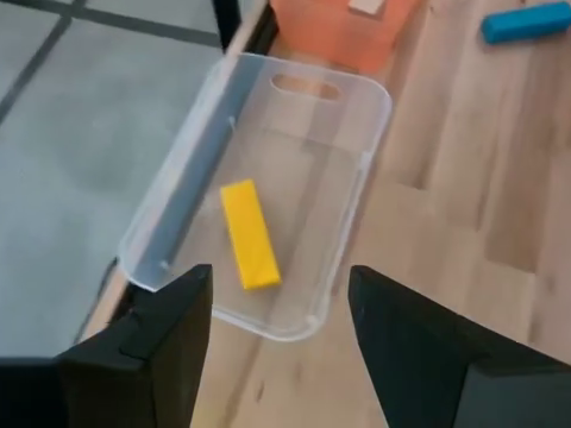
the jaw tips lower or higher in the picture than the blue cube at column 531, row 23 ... Lower.
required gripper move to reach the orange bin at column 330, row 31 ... Right by 6.2 cm / up by 9.7 cm / forward by 30.1 cm.
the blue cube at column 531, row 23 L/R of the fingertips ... Right.
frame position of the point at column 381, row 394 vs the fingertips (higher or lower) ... Lower.
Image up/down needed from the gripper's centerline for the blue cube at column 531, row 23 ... Up.
